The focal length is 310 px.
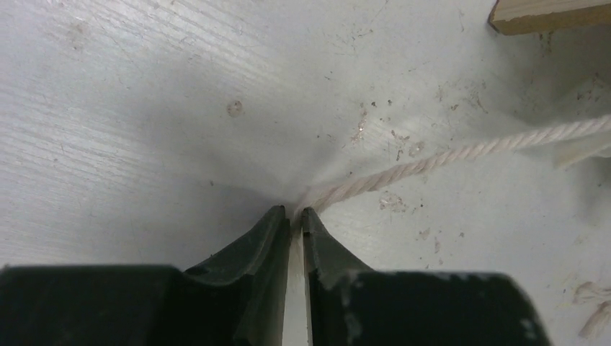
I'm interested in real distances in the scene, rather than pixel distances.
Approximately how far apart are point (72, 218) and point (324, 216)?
110 mm

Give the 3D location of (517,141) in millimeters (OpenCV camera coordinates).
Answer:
(137, -23, 198)

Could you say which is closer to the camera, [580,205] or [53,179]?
[53,179]

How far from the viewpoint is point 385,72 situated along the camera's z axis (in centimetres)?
15.1

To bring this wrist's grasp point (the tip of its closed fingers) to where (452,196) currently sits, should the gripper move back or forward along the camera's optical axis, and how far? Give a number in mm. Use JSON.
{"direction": "forward", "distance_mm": 42}

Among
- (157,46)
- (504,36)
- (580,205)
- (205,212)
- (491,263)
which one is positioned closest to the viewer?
(157,46)

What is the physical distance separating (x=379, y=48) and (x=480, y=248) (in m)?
0.157

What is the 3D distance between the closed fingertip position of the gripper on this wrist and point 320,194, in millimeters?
18

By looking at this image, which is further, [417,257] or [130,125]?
[417,257]

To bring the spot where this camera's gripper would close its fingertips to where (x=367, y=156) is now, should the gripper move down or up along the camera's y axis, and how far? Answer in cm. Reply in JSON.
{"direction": "up", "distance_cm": 2.8}

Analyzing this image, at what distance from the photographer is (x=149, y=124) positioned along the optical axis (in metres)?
0.121

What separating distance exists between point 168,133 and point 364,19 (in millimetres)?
99

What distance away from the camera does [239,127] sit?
13.4 cm

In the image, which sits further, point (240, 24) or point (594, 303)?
point (594, 303)

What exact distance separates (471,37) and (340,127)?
0.088 m

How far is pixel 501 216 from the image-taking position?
21.5 centimetres

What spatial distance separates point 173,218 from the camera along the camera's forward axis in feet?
0.443

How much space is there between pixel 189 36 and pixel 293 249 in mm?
109

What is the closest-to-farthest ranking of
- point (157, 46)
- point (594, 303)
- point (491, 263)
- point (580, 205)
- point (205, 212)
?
point (157, 46) < point (205, 212) < point (491, 263) < point (580, 205) < point (594, 303)

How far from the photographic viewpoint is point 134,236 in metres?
0.131

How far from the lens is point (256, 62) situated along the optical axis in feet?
0.422

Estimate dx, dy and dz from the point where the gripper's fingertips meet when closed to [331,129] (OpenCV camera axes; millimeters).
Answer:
(19, -40, 0)

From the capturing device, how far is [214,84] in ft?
0.411

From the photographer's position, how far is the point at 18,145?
108mm

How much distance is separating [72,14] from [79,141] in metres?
0.043

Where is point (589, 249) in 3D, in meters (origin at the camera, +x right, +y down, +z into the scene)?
(0.251, 0.064, 0.271)

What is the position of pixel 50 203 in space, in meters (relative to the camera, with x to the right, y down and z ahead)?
(-0.096, 0.010, 0.117)
